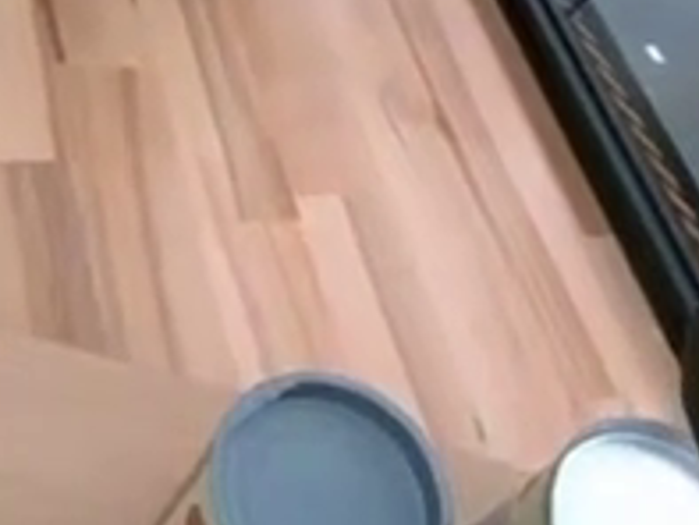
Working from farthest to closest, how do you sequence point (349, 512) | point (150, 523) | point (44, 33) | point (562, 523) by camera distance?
point (44, 33) > point (150, 523) > point (349, 512) > point (562, 523)

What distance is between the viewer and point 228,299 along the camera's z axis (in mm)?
439

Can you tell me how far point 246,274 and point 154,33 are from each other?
127 mm

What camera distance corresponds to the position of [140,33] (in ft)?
1.633

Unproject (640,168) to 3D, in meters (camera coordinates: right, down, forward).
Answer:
(0.133, -0.045, 0.547)

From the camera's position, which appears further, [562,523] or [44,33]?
[44,33]

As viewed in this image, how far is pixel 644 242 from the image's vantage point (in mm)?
530

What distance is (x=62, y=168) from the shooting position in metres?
0.442

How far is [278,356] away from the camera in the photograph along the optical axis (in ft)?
1.426

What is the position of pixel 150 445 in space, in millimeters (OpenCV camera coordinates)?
(-61, 54, 348)

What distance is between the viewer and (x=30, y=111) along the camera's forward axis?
1.479 feet

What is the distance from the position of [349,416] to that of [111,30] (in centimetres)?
25.1

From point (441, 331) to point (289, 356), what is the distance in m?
0.069

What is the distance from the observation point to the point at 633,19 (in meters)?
2.135

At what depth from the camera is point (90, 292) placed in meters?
0.417

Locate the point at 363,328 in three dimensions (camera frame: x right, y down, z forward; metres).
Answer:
(0.004, 0.025, 0.457)

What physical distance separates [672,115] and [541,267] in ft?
5.197

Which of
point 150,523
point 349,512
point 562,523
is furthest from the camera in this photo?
point 150,523

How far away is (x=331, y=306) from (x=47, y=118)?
136mm

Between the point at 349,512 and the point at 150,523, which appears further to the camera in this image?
the point at 150,523

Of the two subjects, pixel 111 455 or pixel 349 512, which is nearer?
pixel 349 512

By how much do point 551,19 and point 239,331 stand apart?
0.263 meters

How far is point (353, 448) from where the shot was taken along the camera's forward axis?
1.019 feet
